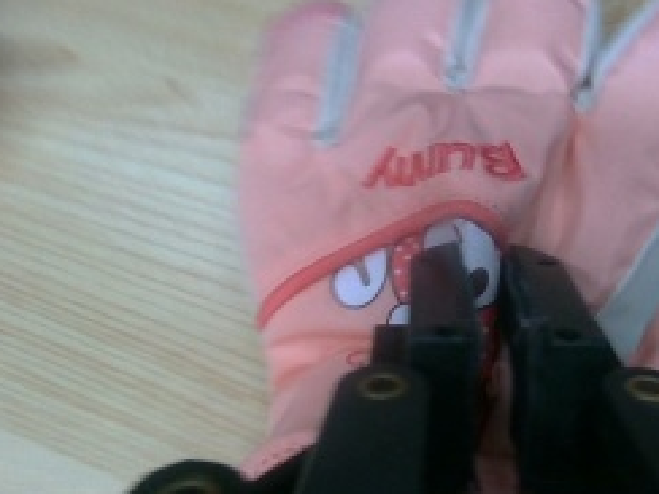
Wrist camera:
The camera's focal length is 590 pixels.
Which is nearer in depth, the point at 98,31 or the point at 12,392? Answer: point at 12,392
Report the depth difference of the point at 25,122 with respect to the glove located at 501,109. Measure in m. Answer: 0.056
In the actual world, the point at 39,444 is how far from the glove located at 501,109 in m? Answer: 0.123
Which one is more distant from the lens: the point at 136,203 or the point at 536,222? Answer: point at 136,203
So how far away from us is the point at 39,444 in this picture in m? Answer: 0.138
